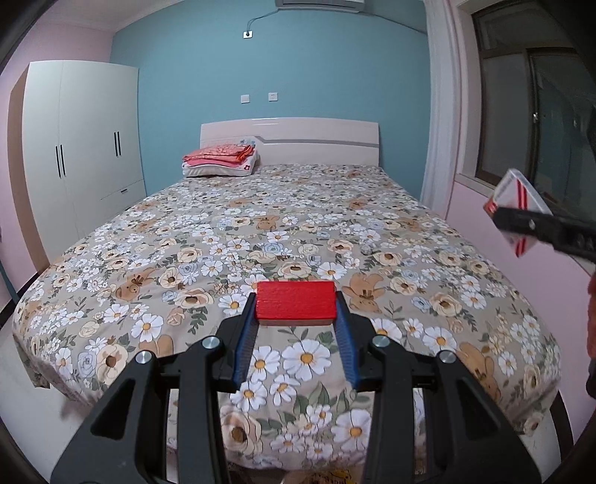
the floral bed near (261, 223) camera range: 854 mm
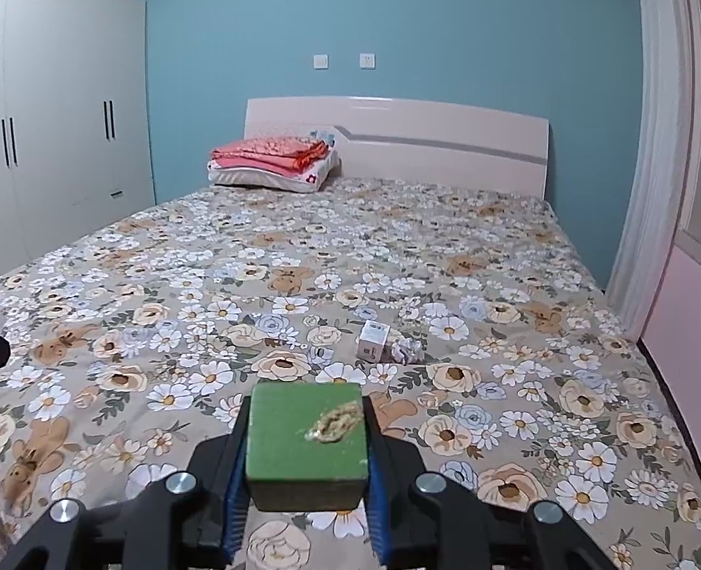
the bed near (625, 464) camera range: 409 mm
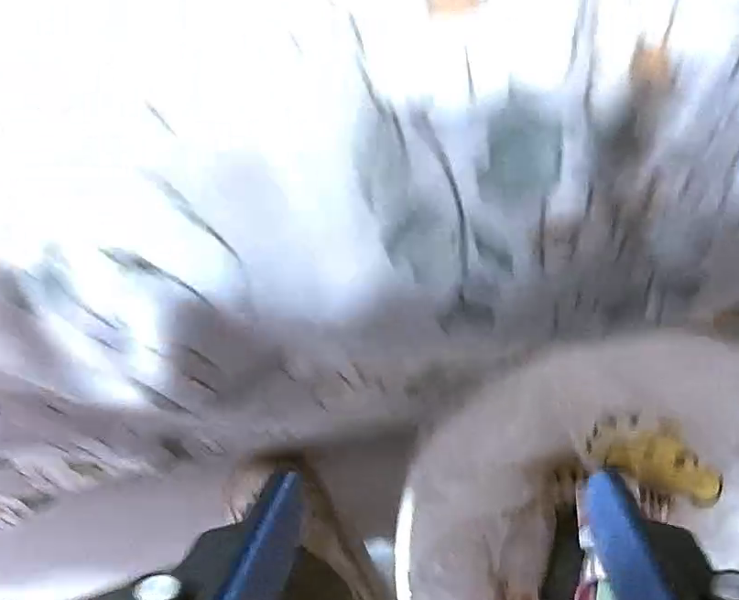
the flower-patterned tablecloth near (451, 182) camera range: 101 mm
